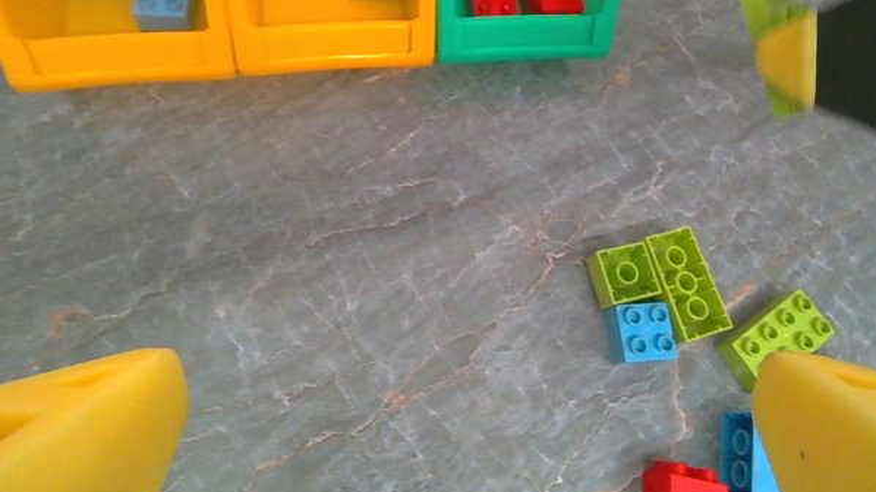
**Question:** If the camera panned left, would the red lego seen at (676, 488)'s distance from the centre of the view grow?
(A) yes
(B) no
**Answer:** (A) yes

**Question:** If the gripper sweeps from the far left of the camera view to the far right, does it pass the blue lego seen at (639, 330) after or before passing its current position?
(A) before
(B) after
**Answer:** (B) after

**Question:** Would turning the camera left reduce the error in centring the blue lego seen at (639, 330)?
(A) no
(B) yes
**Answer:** (A) no

